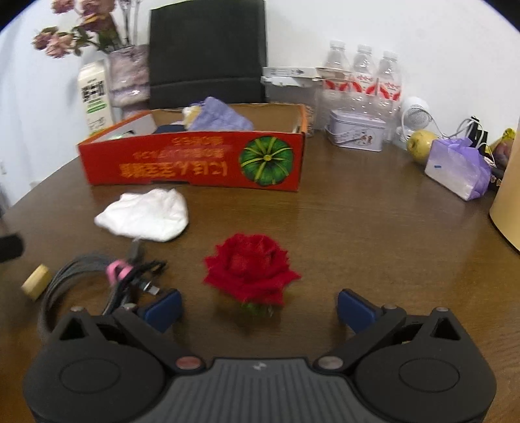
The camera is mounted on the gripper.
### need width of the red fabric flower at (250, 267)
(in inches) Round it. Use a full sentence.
The real width of the red fabric flower at (250, 267) is roughly 2 inches.

